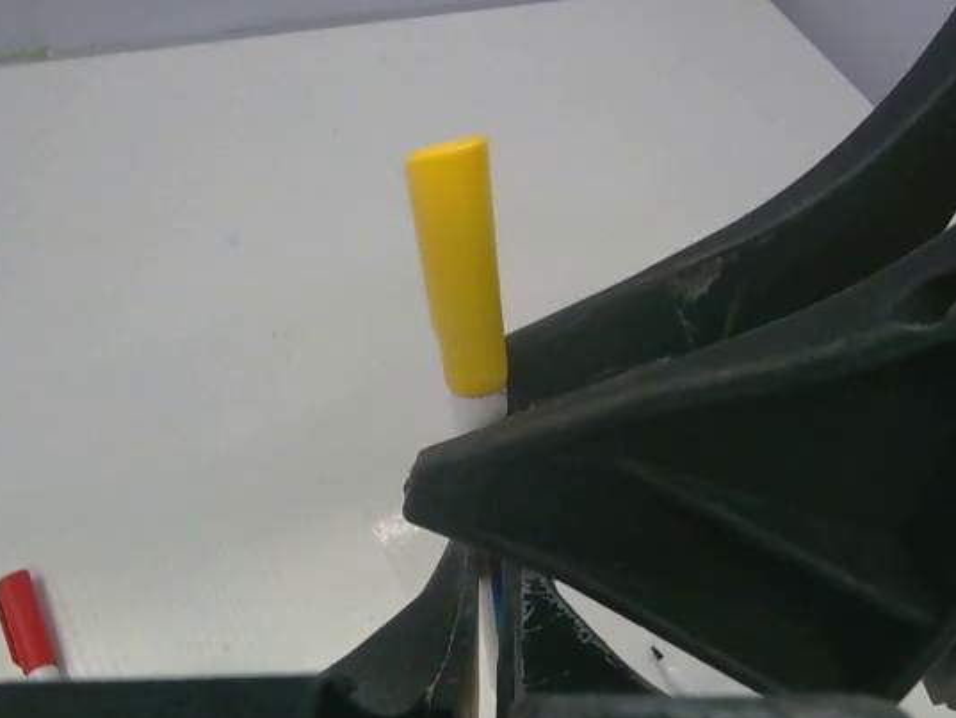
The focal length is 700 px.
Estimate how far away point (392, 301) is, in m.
0.396
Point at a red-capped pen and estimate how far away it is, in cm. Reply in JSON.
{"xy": [16, 597], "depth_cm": 27.1}
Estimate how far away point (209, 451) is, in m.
0.328
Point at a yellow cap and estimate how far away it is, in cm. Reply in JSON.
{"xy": [447, 177], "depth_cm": 9.5}
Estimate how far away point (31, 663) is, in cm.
26.3
